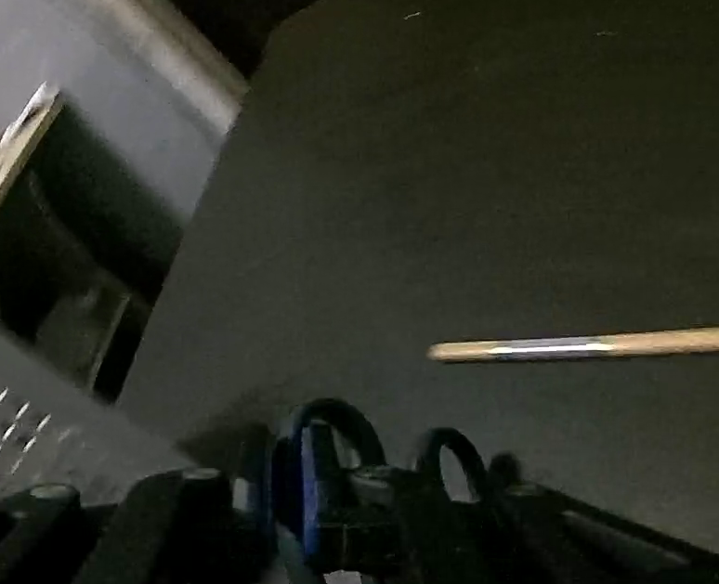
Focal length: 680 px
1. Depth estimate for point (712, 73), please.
27.6 cm
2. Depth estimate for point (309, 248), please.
38.5 cm
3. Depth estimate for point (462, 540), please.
7.8 cm
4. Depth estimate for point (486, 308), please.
28.4 cm
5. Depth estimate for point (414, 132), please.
39.0 cm
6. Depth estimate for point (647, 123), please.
28.5 cm
